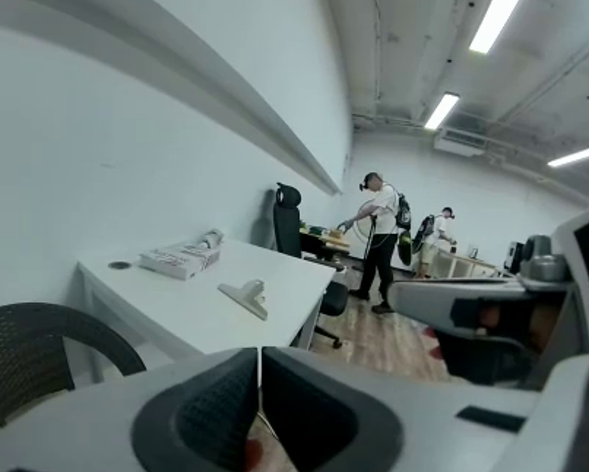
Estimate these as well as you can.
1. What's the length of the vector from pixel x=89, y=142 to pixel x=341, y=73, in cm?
321.1 cm
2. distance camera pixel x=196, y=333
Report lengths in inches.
13.9 in
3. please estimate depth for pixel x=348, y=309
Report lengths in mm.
2511 mm
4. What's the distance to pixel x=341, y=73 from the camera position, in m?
2.650 m
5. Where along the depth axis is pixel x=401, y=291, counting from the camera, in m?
0.158 m
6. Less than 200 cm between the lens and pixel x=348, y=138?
No
